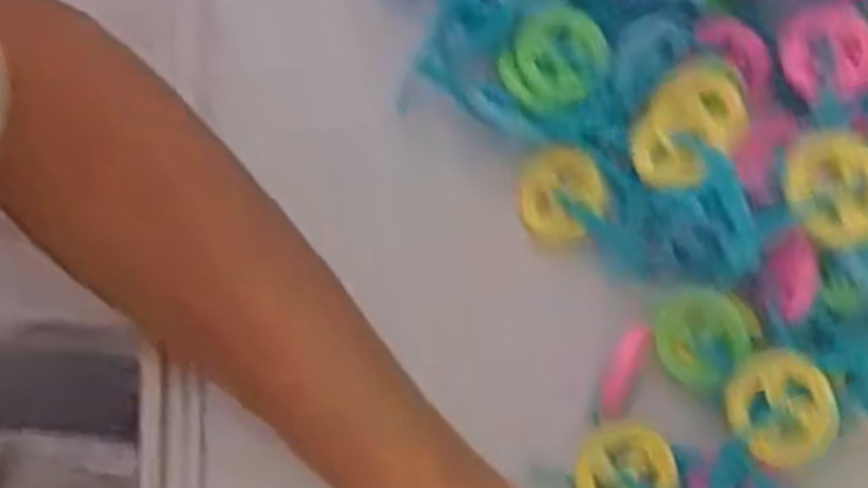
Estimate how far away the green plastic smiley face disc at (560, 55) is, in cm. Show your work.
Edges: (547, 8), (547, 118)
Actual span: about 3.7 cm
Span in pixels = 118 - 8 = 110 px
Focal length: about 1170 px
Distance = focal length * actual span / span in pixels = 1170 * 3.7 / 110 = 39.4 cm
